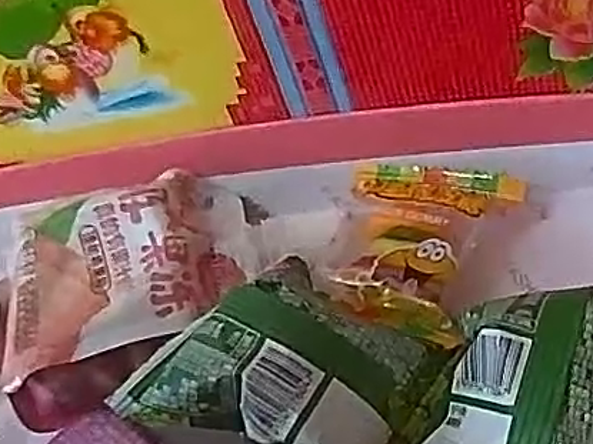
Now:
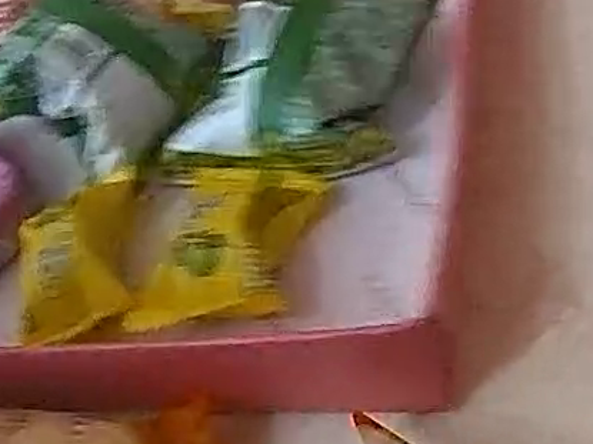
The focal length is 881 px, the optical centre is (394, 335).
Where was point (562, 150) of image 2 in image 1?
out of view
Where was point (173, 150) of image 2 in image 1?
out of view
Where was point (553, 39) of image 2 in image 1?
out of view
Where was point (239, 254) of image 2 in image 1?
out of view
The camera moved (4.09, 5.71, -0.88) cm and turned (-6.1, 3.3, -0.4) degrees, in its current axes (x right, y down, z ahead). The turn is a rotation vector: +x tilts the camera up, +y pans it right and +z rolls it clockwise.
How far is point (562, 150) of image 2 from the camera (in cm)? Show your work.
Match in image 1: out of view, so can't triangulate
Estimated depth ~ 19.7 cm
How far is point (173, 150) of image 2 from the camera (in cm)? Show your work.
Match in image 1: out of view, so can't triangulate
Estimated depth ~ 20.1 cm
